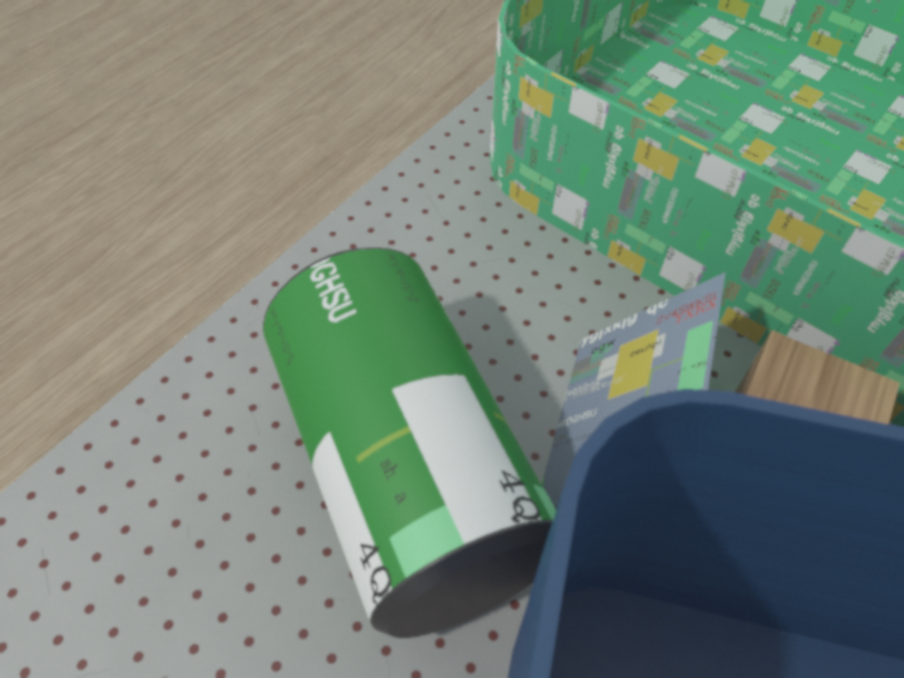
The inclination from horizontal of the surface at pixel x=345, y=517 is 65 degrees.
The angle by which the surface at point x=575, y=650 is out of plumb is 90 degrees.
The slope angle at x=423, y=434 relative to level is 0 degrees.
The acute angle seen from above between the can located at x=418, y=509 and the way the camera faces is 25 degrees.
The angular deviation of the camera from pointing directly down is 35 degrees.
